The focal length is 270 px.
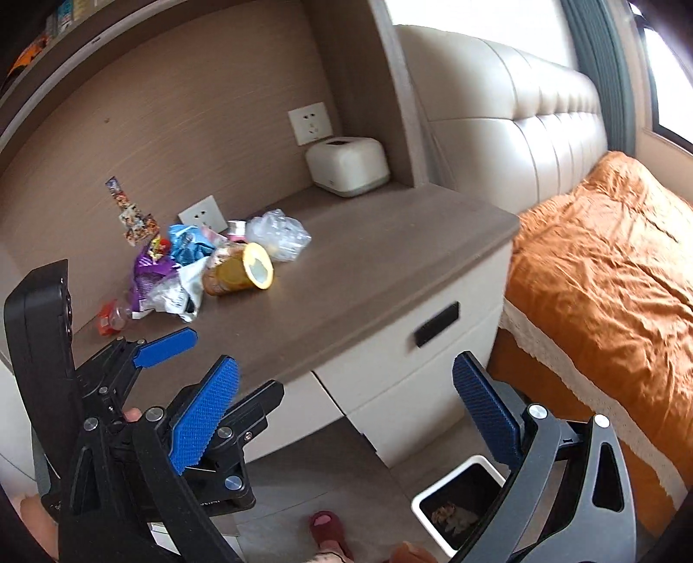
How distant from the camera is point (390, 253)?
306 millimetres

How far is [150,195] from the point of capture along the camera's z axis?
0.42 metres

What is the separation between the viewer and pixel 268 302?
0.30 metres

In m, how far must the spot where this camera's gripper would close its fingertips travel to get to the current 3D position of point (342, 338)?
0.10

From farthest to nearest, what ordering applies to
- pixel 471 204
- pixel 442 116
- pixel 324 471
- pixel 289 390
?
pixel 324 471, pixel 442 116, pixel 471 204, pixel 289 390

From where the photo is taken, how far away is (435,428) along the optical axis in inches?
24.98

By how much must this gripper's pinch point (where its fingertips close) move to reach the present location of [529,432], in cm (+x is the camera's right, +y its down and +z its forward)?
(5.8, 1.1, -6.9)

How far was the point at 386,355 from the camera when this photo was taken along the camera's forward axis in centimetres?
30.7

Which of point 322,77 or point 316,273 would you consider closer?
point 316,273

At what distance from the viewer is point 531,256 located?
0.58m

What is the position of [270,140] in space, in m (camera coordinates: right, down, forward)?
(-0.161, -0.303, 0.488)

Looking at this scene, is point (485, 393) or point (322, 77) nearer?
point (485, 393)

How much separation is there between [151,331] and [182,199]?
29.0 cm

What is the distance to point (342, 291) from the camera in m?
0.28

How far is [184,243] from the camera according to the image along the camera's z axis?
391 millimetres

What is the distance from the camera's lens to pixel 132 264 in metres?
0.46

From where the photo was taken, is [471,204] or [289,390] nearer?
[289,390]

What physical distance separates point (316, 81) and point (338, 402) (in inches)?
24.12

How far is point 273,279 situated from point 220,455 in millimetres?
255

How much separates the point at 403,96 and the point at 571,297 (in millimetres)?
560

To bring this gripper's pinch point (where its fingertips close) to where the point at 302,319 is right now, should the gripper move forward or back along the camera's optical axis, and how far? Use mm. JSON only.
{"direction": "forward", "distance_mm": 132}

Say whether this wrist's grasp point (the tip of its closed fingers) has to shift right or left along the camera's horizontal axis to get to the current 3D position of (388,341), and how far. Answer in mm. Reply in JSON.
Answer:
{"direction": "right", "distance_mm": 47}

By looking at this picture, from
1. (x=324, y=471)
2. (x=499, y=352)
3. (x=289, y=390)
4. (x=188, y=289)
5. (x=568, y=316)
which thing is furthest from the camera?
(x=324, y=471)

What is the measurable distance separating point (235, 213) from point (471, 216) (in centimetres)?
46.6

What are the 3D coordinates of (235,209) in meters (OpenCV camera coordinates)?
(-0.241, -0.162, 0.530)

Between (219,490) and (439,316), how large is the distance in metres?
0.30

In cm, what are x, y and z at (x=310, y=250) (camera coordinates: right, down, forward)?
(-4.9, -4.6, 36.0)
